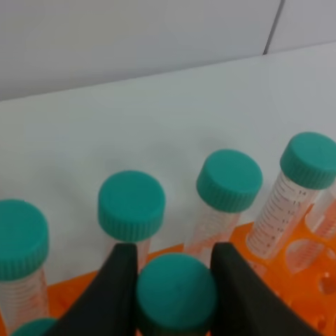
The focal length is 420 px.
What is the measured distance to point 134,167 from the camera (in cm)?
31.3

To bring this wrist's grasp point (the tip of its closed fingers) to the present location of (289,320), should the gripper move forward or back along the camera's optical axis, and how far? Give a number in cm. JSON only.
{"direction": "back", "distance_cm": 4.1}

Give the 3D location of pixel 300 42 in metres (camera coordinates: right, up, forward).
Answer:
(0.144, 0.136, 0.467)

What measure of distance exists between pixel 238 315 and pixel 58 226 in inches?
7.86

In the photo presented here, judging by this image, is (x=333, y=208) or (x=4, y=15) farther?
(x=4, y=15)

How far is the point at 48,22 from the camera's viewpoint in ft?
1.017

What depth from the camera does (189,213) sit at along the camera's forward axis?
0.289 metres

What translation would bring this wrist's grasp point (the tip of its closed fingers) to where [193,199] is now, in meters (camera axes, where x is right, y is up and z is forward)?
(0.016, 0.009, 0.177)

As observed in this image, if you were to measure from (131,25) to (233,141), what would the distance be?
0.126 metres

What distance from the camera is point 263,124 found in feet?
1.235

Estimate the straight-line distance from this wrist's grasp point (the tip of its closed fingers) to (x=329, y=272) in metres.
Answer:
0.130

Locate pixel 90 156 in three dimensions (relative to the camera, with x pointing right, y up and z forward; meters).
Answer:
(-0.058, 0.009, 0.313)

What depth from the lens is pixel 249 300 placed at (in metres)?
0.089

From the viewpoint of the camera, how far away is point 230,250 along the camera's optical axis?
114mm

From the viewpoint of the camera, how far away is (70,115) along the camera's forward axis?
0.338 m

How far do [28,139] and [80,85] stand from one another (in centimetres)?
7.8

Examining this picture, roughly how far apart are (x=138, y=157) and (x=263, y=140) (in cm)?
11.1

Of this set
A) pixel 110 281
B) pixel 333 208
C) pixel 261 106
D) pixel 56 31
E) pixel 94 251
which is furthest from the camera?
pixel 261 106

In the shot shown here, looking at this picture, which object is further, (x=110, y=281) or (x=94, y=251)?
(x=94, y=251)

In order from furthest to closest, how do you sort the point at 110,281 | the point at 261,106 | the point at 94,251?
1. the point at 261,106
2. the point at 94,251
3. the point at 110,281

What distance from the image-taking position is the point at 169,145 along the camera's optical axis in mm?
336

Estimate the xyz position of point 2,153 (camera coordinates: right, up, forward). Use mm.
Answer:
(-117, 10, 300)

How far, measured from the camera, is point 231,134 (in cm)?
36.0

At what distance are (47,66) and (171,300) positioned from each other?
0.277m

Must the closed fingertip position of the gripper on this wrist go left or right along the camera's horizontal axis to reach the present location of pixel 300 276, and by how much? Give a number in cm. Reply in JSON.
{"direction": "right", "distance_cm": 6.8}

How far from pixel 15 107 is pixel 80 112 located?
0.050 meters

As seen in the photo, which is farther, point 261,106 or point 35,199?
point 261,106
